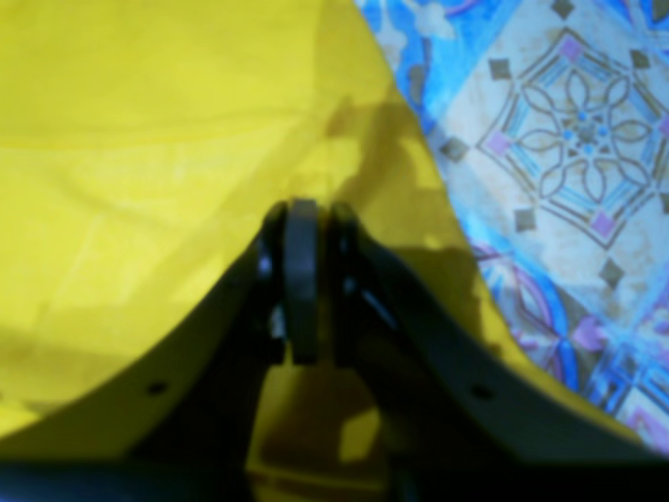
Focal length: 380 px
depth of the spot at pixel (420, 427): 6.7cm
distant one of the spot at pixel (480, 21), the spot at pixel (22, 125): the spot at pixel (480, 21)
lens-to-spot at pixel (356, 181) distance: 12.3cm
Euclidean the spot at pixel (480, 21)–the spot at pixel (285, 423): 14.8cm
